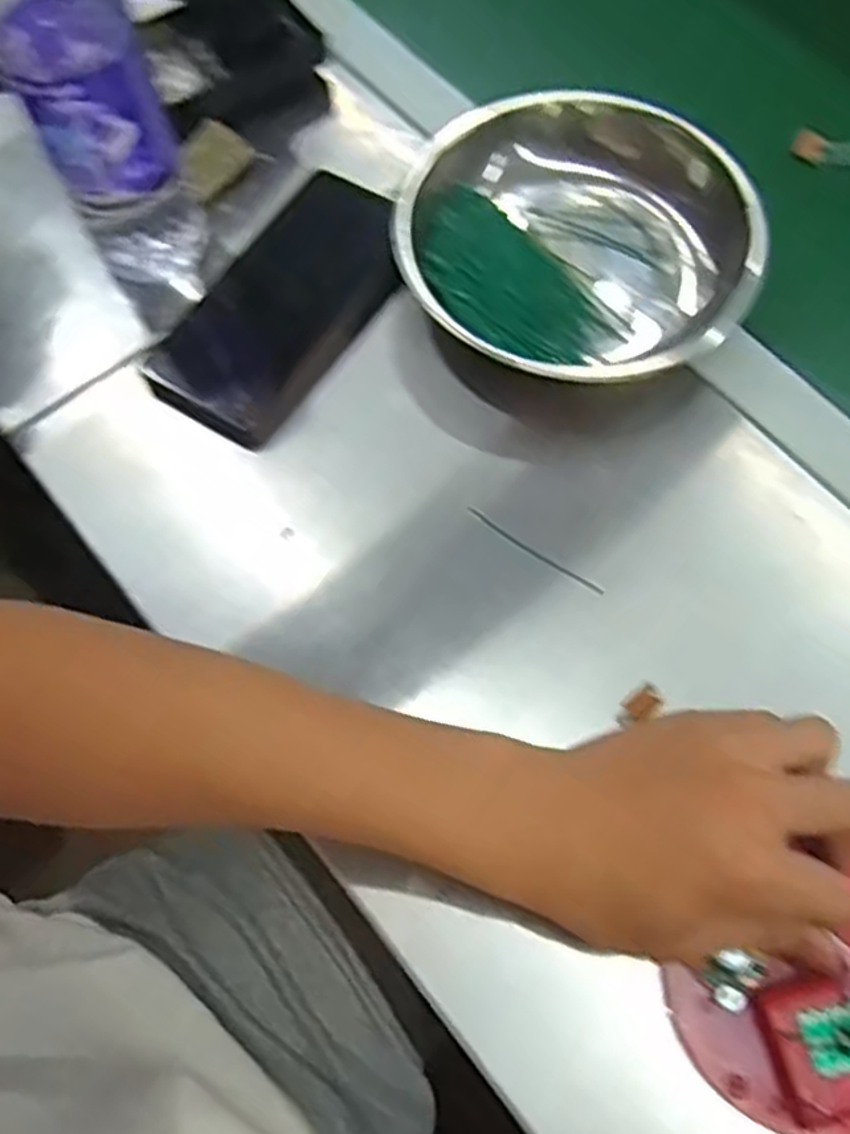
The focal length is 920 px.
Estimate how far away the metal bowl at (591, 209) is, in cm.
48.4
